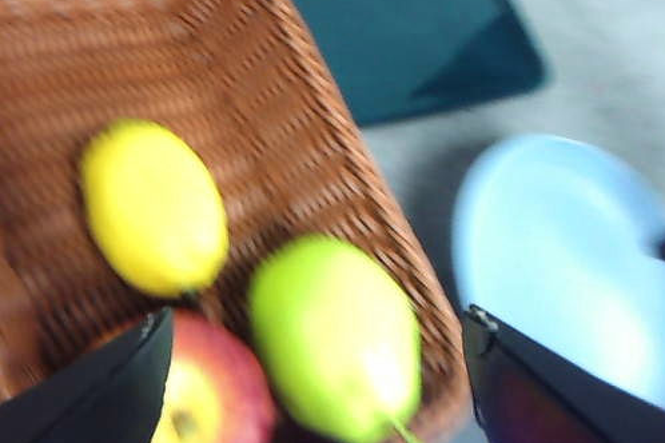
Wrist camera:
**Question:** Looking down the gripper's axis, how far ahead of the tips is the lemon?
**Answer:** Estimated 114 millimetres.

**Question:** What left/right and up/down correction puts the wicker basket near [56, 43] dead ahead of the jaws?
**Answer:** I'd say 133 millimetres left and 41 millimetres up.

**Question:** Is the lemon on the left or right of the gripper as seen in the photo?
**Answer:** I'd say left.

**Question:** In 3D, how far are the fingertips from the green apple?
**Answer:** I estimate 109 millimetres.

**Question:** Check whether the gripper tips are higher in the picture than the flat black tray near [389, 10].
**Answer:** No.

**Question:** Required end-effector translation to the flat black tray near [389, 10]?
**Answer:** The flat black tray is 50 millimetres right, 50 millimetres up and 347 millimetres forward.

